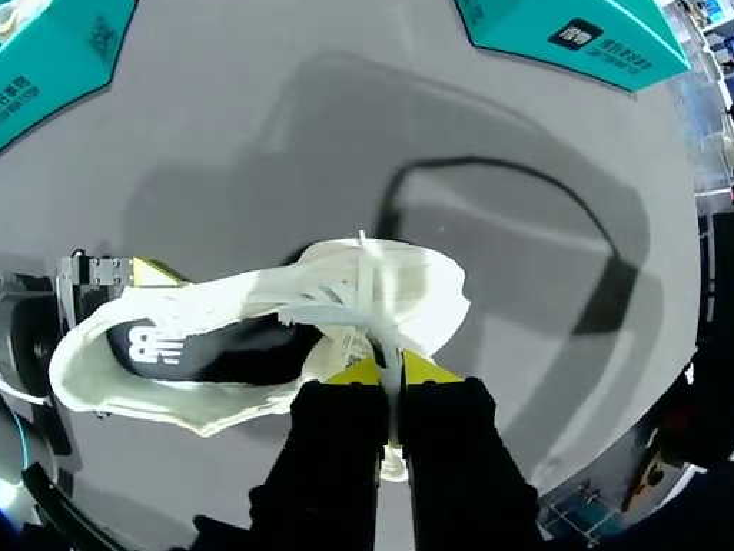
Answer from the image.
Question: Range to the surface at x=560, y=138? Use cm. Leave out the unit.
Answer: 27.0

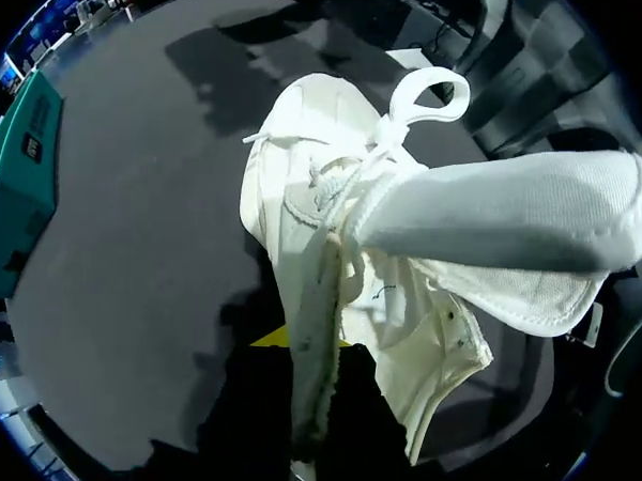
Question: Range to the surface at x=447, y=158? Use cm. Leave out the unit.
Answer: 26.8

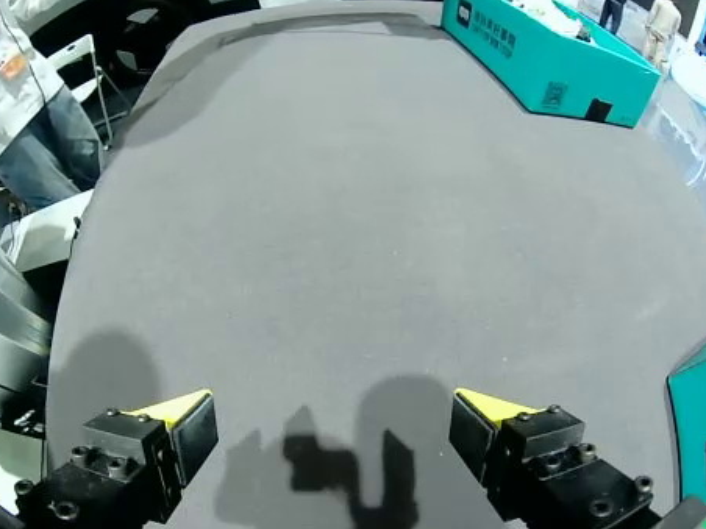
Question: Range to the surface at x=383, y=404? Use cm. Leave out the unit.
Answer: 21.7

